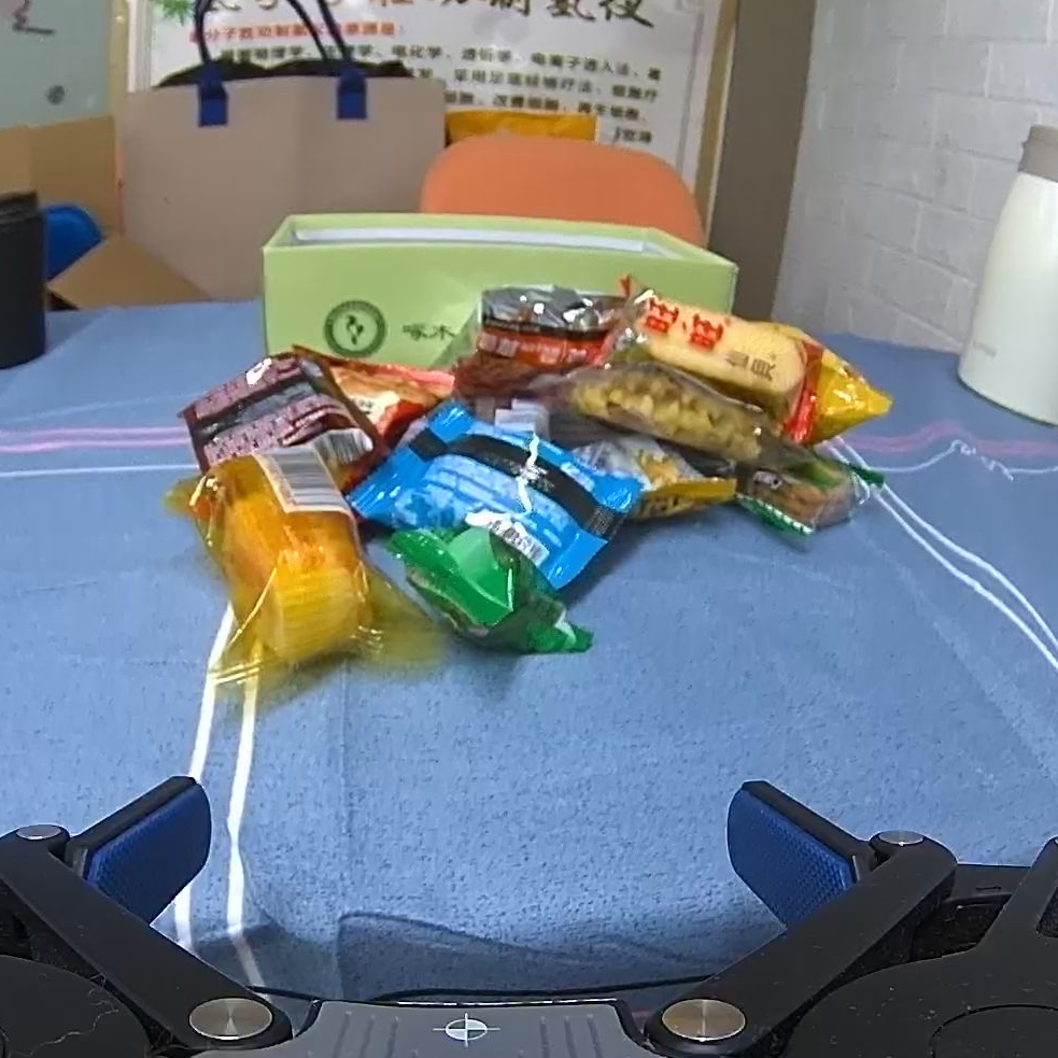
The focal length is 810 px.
To reach the green packet @ (485, 591), the yellow cake pack @ (288, 559) would have to move horizontally in the image, toward the right.
the depth move for the white jug @ (1045, 284) to reach the yellow cake pack @ (288, 559), relative to the camera, is closer
In image terms, the vertical direction the white jug @ (1045, 284) must move to reach the yellow cake pack @ (288, 559) is down.
